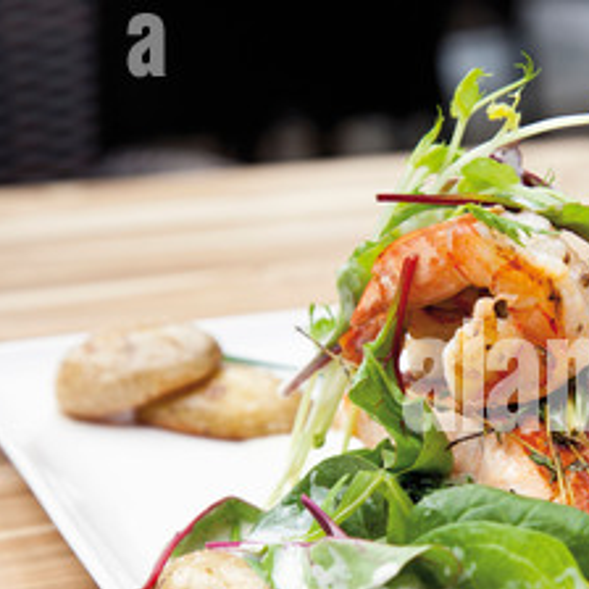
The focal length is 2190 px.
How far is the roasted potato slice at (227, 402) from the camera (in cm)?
55.0
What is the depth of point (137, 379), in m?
0.55
